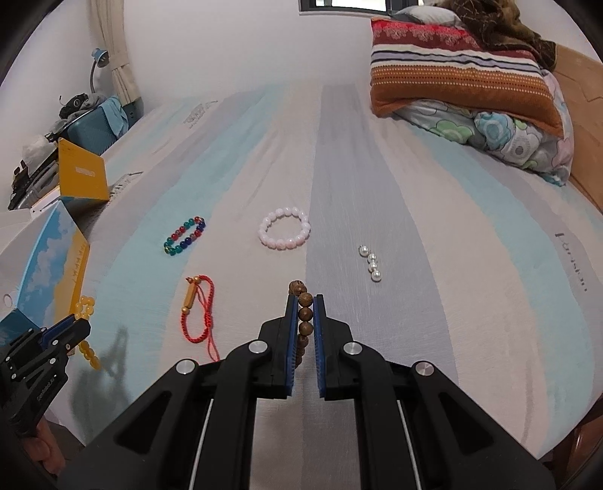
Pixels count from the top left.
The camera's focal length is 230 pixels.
- depth reading for the point at (143, 412) (inches): 1.5
- 3D dist the point at (310, 390) to the point at (143, 412) (inches): 6.2
- lens-to-point at (310, 390) distance (inches): 6.7
- far object the point at (279, 298) vs the point at (218, 157): point at (218, 157)
- the point at (464, 171) camera range (inches): 16.7
- camera depth of the point at (157, 184) (inches): 16.9
- sensor-to-point at (465, 320) distance (inches): 7.8
